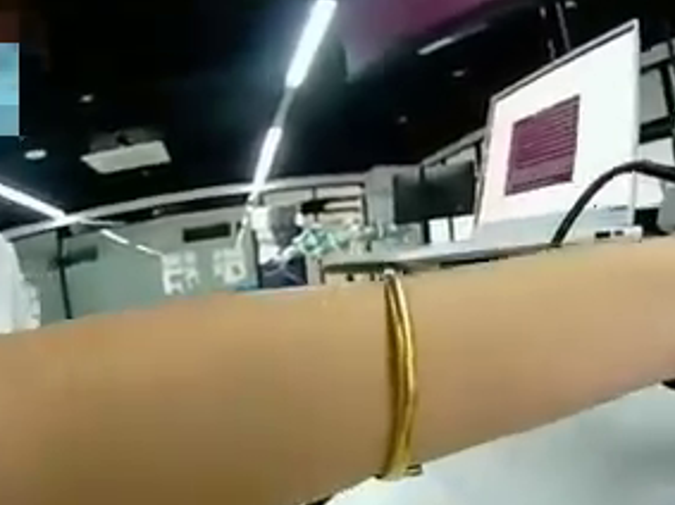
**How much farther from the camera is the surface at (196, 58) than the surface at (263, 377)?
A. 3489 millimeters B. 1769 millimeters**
A

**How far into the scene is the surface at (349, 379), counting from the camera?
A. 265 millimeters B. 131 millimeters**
B

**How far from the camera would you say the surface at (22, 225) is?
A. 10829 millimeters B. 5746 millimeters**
B

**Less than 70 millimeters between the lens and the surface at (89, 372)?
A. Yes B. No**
B

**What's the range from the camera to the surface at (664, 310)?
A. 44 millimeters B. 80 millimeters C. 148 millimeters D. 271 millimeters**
C

